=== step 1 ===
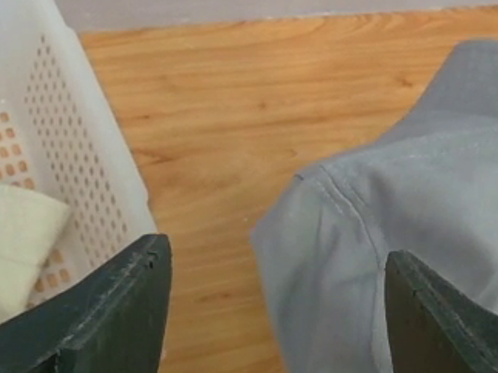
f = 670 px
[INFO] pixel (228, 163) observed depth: 0.559m
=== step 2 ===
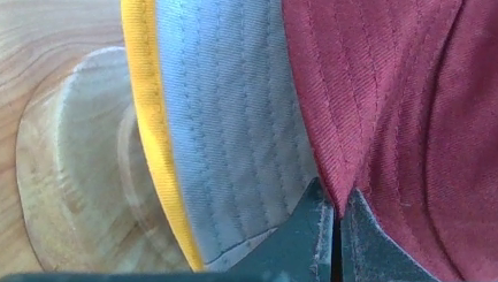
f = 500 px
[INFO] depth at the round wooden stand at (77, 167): 0.210m
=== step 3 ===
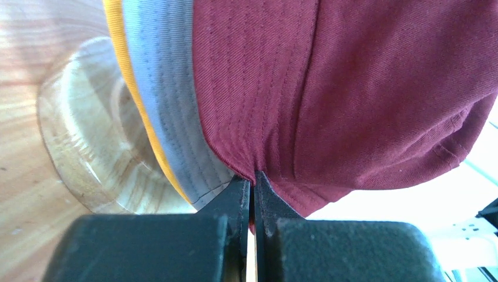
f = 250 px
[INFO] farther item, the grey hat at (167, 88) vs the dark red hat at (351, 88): the dark red hat
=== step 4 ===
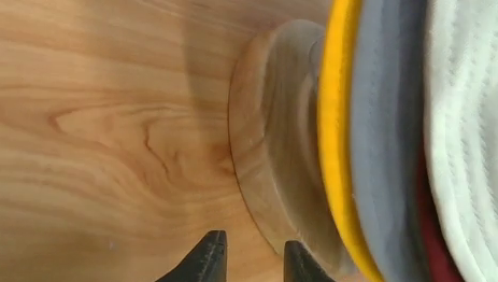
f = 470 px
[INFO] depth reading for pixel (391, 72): 0.153m
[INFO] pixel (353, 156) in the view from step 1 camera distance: 0.240m
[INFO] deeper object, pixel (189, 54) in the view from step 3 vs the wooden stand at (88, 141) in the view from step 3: the wooden stand at (88, 141) in the view from step 3
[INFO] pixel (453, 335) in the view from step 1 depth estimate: 0.091m
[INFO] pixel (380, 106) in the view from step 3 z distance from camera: 0.132m
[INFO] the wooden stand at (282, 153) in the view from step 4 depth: 0.238m
